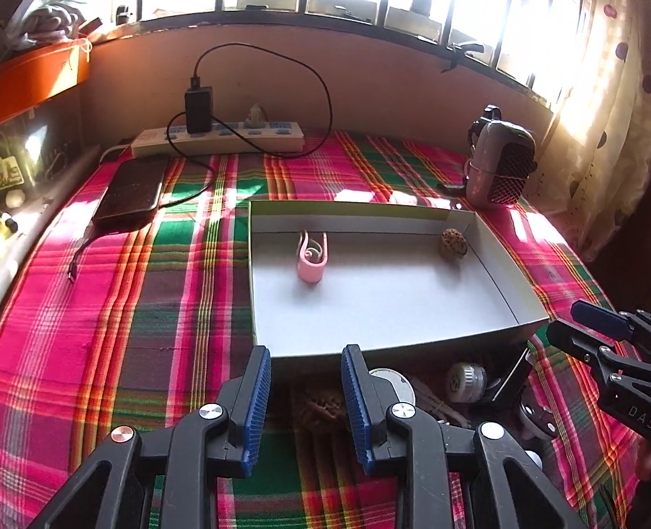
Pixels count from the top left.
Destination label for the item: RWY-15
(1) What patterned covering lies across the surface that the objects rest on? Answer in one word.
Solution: Tablecloth
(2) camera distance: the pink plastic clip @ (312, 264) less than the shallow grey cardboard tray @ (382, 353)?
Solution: No.
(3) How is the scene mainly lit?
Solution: Bright sunlight from the window
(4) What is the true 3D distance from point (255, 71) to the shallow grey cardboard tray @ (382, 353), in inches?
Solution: Approximately 18.8 inches.
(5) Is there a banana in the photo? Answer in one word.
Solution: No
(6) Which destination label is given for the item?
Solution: The item's destination label is RWY-15.
